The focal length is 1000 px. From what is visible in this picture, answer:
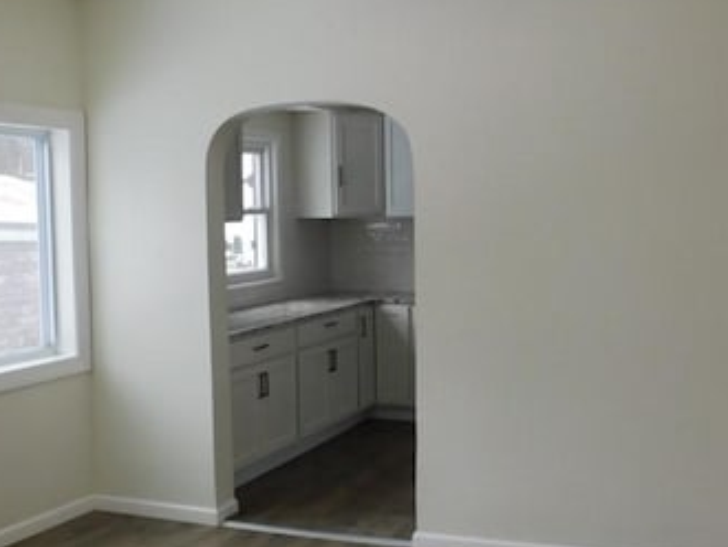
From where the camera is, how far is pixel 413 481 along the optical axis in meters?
5.67

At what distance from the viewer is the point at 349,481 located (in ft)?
18.6

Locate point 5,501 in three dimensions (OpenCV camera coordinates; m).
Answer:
(-1.64, 1.05, 4.73)

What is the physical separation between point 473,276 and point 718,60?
135cm

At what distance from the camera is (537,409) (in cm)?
432

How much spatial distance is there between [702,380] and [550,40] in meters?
1.56

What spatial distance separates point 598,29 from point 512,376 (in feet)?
4.96

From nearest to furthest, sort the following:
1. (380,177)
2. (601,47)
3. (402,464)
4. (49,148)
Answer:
(601,47) < (49,148) < (402,464) < (380,177)

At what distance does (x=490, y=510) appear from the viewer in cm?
443

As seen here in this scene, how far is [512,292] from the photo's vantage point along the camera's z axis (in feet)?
14.2

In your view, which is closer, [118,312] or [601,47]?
[601,47]

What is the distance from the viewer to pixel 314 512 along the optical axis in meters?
5.11

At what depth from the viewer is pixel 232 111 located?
4.82 m

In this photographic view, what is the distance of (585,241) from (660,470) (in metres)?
1.03

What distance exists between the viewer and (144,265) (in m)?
5.09

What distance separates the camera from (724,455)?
13.3ft

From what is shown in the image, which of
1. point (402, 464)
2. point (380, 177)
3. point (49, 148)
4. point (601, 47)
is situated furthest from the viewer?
point (380, 177)

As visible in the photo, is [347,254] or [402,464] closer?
[402,464]

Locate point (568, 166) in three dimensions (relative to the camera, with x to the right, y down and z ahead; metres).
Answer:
(0.87, -0.45, 4.21)

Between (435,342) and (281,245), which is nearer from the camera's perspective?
(435,342)

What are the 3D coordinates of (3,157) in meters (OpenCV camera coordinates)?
(-1.67, -0.53, 4.84)

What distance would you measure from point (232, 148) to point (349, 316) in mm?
1546

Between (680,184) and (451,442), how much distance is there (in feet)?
4.97
